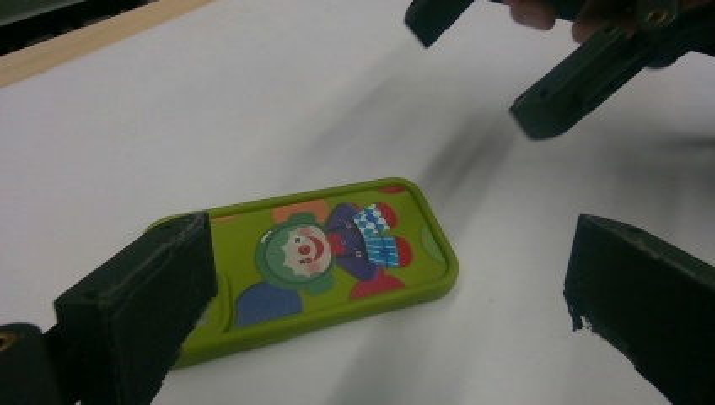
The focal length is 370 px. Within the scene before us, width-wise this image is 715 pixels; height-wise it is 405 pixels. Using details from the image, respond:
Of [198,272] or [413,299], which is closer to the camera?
[198,272]

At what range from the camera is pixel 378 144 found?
0.259 metres

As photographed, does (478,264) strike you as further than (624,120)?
No

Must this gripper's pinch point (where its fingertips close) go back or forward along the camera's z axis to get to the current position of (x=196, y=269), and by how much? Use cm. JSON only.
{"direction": "back", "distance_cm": 3.3}

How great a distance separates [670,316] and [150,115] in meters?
0.296

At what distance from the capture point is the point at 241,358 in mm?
158

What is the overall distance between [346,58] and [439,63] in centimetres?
8.6

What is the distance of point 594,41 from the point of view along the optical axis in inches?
4.92

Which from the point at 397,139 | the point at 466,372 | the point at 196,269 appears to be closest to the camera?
the point at 196,269

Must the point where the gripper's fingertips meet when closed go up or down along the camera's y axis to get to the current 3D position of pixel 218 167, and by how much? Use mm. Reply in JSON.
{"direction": "up", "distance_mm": 30}

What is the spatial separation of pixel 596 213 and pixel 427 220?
0.118 m

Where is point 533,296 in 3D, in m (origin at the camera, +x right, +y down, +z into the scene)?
(0.092, 0.049, 0.190)

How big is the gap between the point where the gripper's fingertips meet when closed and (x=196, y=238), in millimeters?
56

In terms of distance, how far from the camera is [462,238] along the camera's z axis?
0.210 meters

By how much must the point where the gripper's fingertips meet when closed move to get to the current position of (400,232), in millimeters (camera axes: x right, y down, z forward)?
(13, 8, 82)

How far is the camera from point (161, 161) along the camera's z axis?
0.764 ft

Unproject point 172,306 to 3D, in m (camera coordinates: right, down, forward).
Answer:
(-0.036, 0.020, 0.071)

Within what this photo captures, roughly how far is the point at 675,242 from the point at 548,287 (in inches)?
3.88

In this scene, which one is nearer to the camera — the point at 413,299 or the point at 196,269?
the point at 196,269

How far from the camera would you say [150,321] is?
2.55 inches

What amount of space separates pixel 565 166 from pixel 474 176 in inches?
2.82

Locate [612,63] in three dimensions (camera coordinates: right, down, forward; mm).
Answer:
(86, -47, 123)

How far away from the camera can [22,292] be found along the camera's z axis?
0.559ft

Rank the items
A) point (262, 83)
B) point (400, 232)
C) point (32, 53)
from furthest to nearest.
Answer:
point (32, 53) → point (262, 83) → point (400, 232)

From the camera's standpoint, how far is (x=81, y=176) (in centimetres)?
21.9

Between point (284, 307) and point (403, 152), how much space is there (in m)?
0.139

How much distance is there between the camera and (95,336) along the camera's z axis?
55mm
